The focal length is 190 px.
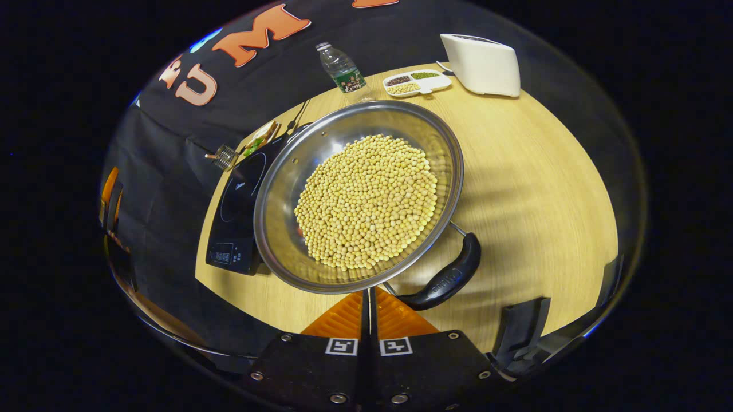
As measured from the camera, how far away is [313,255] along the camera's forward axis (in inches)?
8.37

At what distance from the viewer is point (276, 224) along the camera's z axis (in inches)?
9.09

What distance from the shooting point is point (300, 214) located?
247mm

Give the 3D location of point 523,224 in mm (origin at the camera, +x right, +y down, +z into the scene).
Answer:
(171, 1, 147)

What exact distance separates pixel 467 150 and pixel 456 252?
15.2 cm

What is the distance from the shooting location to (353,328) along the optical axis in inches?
3.45

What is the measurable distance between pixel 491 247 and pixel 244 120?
0.961 m

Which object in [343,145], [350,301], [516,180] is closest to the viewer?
[350,301]

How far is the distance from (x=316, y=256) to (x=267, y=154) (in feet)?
0.860

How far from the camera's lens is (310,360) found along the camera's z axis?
0.172 ft

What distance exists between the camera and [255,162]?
0.335 m

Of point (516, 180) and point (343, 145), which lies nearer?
point (516, 180)

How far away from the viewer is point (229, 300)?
0.304 meters

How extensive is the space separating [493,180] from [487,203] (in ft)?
0.121

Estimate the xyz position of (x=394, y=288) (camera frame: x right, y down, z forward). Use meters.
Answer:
(0.035, 0.078, 0.189)

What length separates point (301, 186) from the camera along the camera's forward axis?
0.262m

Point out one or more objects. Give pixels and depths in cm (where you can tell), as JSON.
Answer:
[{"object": "black induction cooktop", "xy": [235, 197], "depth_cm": 32.7}, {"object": "steel pot", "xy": [276, 189], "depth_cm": 24.5}, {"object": "water bottle", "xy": [341, 68]}, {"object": "divided white tray", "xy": [415, 83]}, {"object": "white box-shaped appliance", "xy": [481, 57]}]

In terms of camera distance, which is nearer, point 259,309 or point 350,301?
point 350,301
